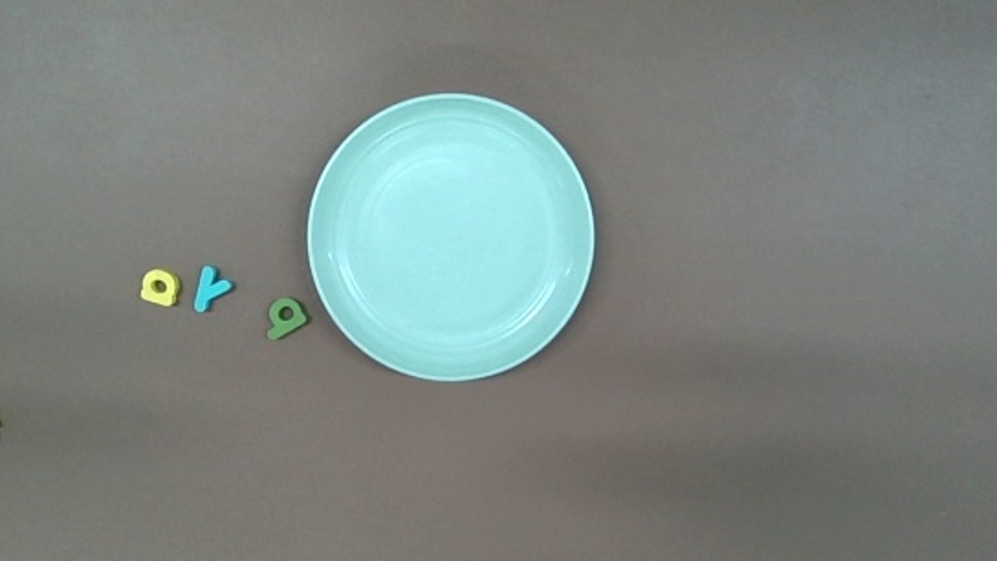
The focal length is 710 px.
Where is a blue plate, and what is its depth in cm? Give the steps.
Location: (451, 231)
Opposite edges: (450, 94), (450, 380)
Size in pixels = 380 - 94 = 286 px
Real size: about 19.8 cm
Distance from the camera = focal length * real size / size in pixels = 710 * 19.8 / 286 = 49.2 cm
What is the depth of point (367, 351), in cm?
50.8
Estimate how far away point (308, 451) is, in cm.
55.3
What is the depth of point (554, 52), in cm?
48.7
